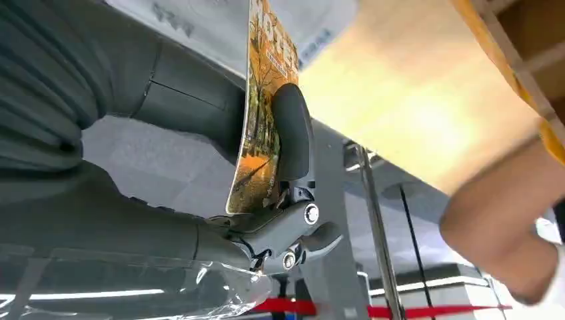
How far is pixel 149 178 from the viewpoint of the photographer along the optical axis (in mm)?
1911

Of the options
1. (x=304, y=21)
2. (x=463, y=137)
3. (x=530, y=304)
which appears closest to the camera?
(x=304, y=21)

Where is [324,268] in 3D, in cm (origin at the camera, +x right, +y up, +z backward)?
(15.8, -40.8, -110.5)

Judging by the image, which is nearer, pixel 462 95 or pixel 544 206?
pixel 462 95

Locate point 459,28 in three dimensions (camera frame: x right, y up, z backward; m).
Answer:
(0.124, 0.094, -0.201)

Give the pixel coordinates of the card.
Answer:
(258, 113)

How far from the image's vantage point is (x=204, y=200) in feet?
7.434

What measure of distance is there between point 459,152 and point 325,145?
1.114 m

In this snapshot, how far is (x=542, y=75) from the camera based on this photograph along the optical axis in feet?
0.460

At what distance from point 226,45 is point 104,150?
1732 millimetres

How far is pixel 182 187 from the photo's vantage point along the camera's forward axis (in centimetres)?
205.9

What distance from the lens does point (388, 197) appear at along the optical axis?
230.8 centimetres

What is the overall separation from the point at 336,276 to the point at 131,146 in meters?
1.266

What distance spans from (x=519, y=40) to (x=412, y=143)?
0.224 metres

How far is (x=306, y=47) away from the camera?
0.177m

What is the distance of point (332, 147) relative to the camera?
1488 mm

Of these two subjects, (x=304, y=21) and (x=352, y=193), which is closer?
(x=304, y=21)

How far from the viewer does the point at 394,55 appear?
0.217 meters
